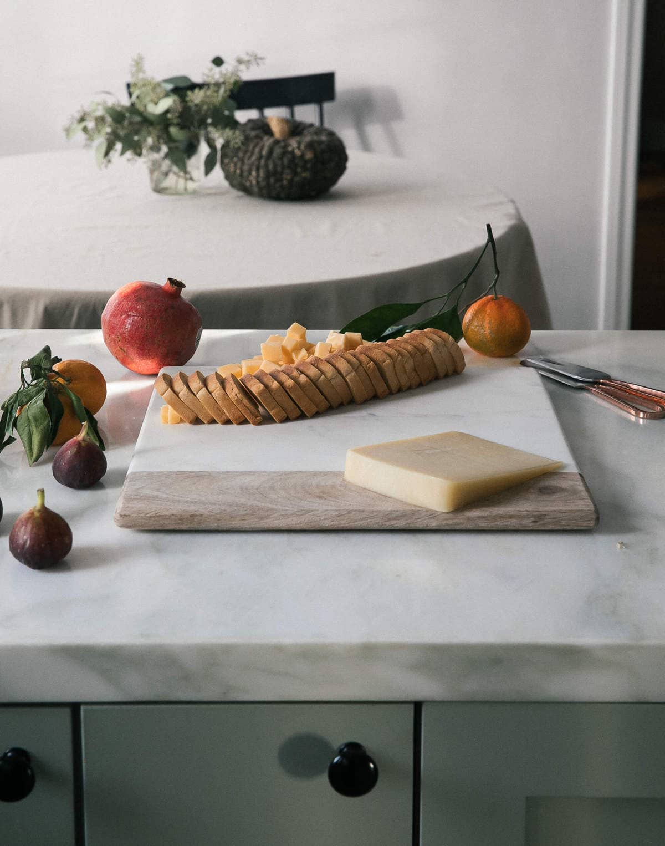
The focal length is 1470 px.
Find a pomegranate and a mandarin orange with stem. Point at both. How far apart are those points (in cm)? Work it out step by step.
Pomegranate: pixel (151, 326), depth ≈ 131.9 cm
Mandarin orange with stem: pixel (82, 389), depth ≈ 122.3 cm
Offset in the image plane ≈ 7.4 cm
Depth offset = 131.9 − 122.3 = 9.6 cm
Distance = √(offset in the image plane² + depth offset²) = √(7.4² + 9.6²) = 12.1 cm
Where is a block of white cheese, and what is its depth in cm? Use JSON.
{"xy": [443, 469], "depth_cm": 106.4}
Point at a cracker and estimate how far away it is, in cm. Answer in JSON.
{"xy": [223, 398], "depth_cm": 117.8}
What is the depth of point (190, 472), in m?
1.11
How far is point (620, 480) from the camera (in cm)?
113.5
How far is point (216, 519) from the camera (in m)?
1.05
